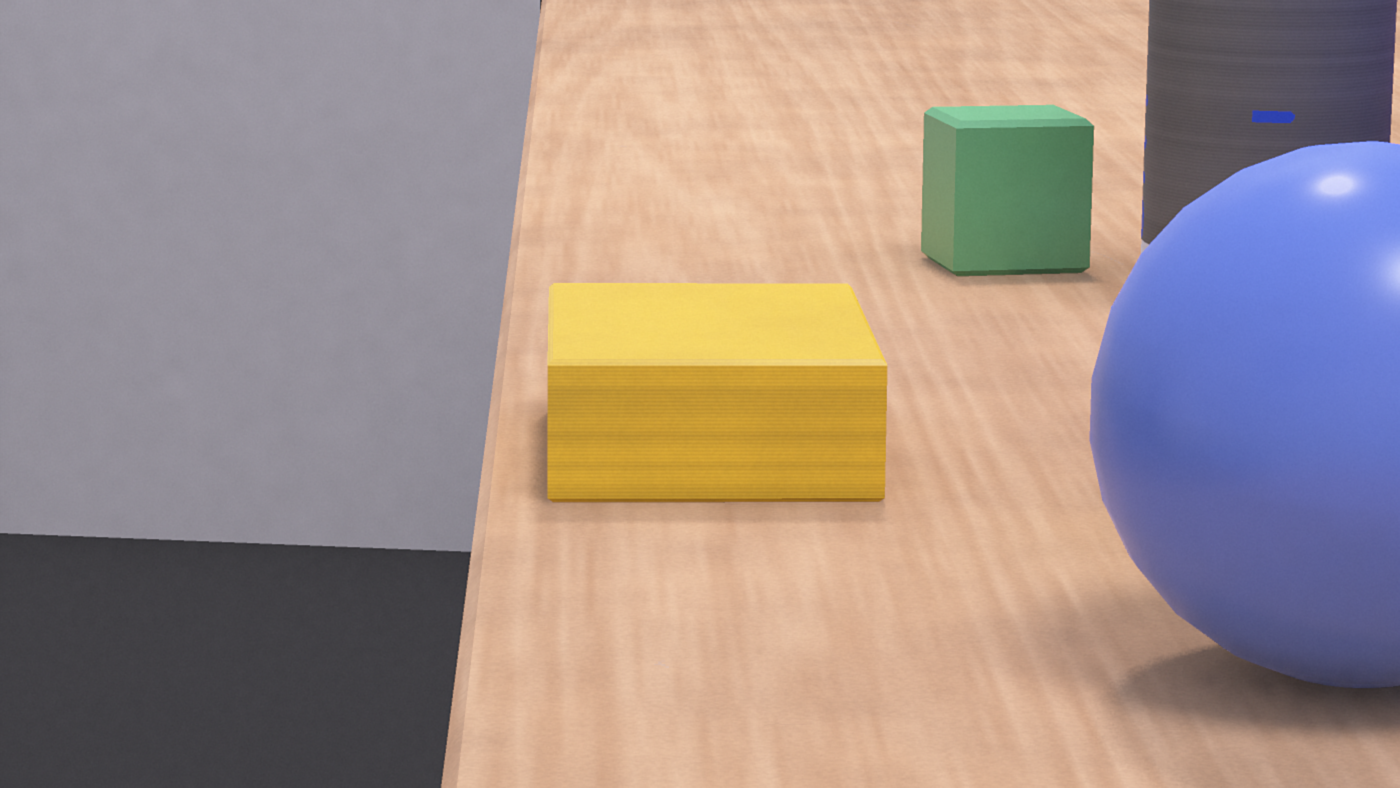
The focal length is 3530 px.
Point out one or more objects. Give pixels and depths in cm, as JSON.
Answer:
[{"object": "block", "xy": [1007, 190], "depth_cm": 71.7}]

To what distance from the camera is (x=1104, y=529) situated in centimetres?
51.3

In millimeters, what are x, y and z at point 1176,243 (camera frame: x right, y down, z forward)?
(57, -18, 423)

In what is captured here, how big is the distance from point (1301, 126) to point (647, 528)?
193mm

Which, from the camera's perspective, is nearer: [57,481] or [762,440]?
[762,440]

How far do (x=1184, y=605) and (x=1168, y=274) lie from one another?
0.132 ft

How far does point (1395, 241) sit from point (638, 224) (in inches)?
15.29

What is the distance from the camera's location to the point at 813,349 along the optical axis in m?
0.531

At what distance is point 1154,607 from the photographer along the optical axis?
471 mm

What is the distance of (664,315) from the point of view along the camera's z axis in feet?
1.827

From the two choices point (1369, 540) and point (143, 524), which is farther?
point (143, 524)

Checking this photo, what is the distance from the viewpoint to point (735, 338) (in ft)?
1.767

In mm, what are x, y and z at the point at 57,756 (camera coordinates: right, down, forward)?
(-545, 307, 2992)

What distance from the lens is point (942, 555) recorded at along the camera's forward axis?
19.59 inches

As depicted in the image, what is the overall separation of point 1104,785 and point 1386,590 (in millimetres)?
41

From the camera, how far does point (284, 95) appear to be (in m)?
3.609

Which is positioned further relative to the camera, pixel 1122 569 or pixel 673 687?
pixel 1122 569

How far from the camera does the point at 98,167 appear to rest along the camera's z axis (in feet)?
11.972
